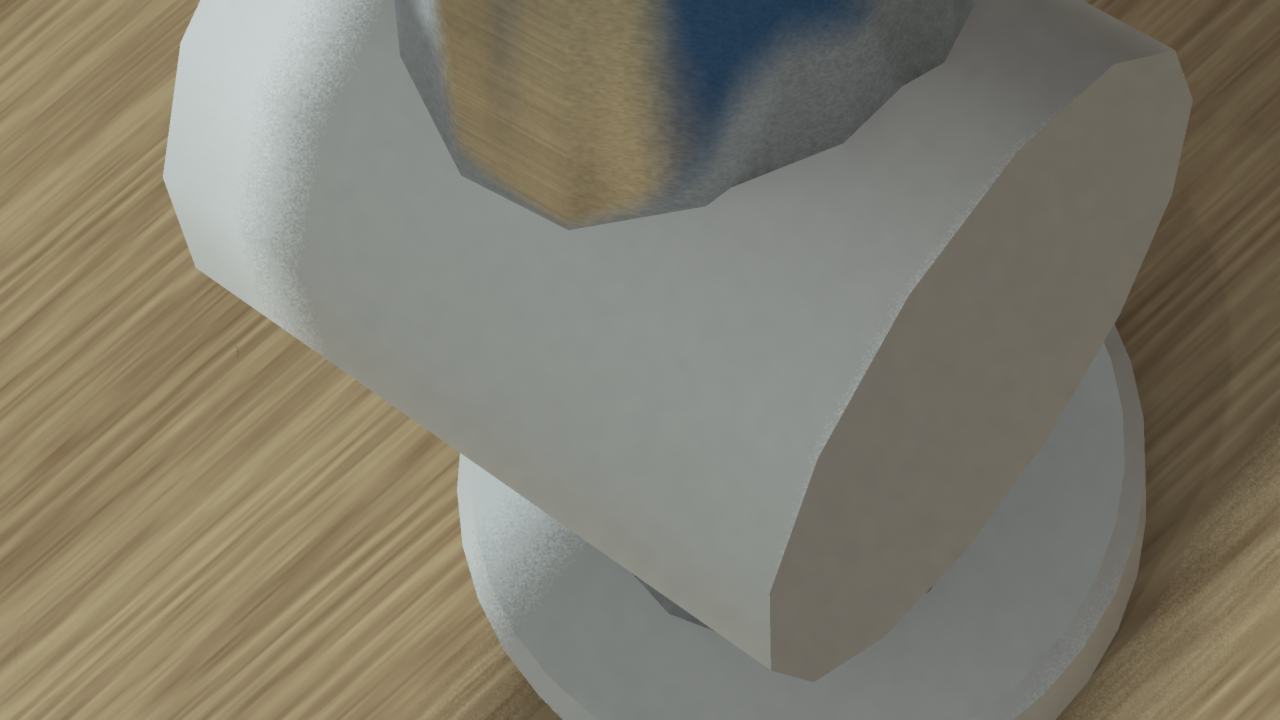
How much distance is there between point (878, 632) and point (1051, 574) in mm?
95

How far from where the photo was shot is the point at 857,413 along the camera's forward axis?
1.026 ft

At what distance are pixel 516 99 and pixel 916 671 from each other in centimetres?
19.4

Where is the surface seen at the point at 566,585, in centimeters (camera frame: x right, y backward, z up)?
(-1.5, -48.6, -4.6)

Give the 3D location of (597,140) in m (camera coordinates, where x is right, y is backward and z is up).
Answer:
(-0.006, -0.310, 0.028)

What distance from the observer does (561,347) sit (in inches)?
12.98

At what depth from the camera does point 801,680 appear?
469mm

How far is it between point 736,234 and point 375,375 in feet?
0.254

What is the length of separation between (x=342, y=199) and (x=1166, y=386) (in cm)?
23.1

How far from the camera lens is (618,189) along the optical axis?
1.039 feet

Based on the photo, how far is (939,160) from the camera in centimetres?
31.0

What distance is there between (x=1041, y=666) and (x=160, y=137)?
260 mm

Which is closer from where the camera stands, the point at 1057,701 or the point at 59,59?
the point at 1057,701

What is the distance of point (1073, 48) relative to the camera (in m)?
0.324

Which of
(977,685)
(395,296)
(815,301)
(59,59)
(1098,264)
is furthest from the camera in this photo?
(59,59)

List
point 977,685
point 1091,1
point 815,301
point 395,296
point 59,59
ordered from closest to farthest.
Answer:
point 815,301 → point 395,296 → point 977,685 → point 1091,1 → point 59,59

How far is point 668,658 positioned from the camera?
0.476m

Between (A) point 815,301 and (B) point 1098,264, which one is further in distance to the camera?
(B) point 1098,264

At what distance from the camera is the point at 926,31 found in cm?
31.0

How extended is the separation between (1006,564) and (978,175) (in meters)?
0.176

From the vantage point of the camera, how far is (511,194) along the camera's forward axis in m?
0.328

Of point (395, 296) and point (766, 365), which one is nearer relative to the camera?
point (766, 365)

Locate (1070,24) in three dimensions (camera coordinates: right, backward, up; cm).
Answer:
(6.0, -33.3, 4.7)
